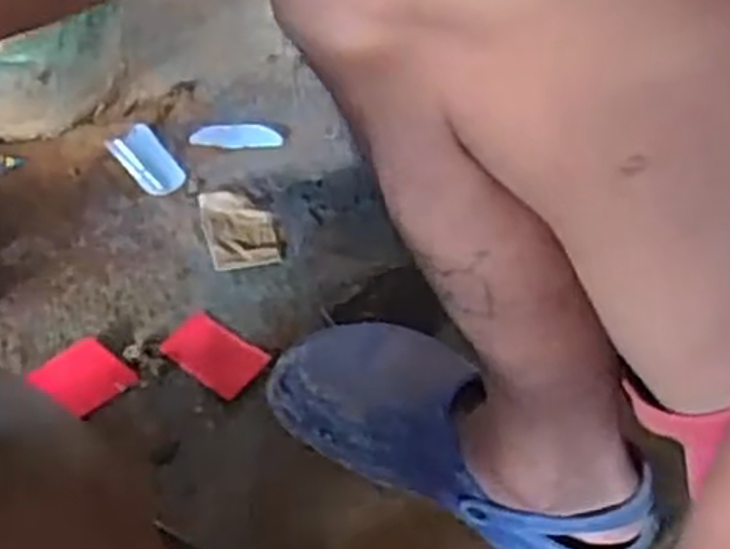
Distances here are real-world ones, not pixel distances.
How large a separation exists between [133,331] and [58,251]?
99 mm

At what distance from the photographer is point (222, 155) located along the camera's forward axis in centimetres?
83.2

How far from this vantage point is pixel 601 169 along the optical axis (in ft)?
1.071

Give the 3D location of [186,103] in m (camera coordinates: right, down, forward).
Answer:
(-0.160, -0.153, 0.879)

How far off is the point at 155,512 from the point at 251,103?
0.410 metres

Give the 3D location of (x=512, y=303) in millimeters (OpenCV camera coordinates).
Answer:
(59, 12, 399)

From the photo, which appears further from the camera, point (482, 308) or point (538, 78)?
point (482, 308)

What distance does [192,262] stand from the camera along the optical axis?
0.769 meters

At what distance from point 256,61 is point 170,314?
0.277 meters

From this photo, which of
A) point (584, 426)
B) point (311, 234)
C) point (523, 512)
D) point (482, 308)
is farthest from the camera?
point (311, 234)

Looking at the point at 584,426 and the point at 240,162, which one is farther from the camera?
the point at 240,162

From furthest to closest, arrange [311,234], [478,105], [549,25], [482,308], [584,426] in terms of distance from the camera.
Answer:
[311,234] > [584,426] > [482,308] > [478,105] > [549,25]

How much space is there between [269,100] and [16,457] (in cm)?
64.5

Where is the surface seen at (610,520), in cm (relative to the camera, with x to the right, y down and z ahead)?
(14.6, 14.6, 58.9)

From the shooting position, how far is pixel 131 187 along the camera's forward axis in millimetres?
806

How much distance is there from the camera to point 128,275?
756 millimetres

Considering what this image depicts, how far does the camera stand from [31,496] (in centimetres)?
30.5

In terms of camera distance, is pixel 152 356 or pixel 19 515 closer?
pixel 19 515

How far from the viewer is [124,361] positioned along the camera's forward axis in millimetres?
704

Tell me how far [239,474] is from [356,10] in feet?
1.445

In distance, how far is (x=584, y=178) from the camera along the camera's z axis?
1.083ft

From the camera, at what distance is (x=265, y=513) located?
65.3cm

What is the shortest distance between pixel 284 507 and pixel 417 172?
373 mm
